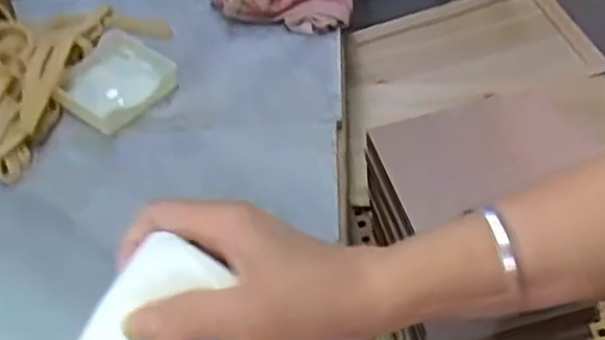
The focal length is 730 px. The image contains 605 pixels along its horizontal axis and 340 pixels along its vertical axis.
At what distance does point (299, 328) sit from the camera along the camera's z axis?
13.57 inches

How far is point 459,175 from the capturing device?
3.315 feet

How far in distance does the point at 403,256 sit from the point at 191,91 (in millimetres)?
260

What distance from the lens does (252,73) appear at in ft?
1.84

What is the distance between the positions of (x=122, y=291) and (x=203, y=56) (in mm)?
276

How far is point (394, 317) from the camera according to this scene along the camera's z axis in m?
0.36

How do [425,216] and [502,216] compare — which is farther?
[425,216]

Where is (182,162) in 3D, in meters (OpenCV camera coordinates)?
(-0.082, -0.005, 0.512)

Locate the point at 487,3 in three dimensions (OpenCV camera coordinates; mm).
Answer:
(297, -266, 1157)

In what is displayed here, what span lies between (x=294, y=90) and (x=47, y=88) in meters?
0.18

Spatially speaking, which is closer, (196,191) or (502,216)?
(502,216)

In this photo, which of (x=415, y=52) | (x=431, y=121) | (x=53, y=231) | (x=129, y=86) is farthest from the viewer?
(x=415, y=52)

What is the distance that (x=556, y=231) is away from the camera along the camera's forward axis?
1.196 ft

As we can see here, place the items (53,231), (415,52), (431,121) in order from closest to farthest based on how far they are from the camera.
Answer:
(53,231) → (431,121) → (415,52)

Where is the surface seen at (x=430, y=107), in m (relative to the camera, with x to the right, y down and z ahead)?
(0.173, -0.083, 0.972)

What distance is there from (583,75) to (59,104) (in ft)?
2.46

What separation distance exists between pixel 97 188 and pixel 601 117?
786 millimetres

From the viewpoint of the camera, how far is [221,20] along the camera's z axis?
60.7 cm

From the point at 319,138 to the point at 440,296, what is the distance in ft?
0.61

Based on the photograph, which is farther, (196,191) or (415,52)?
(415,52)

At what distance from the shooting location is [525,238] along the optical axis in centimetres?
36.6

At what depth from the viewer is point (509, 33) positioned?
1130 mm

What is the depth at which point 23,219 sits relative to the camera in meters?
0.51
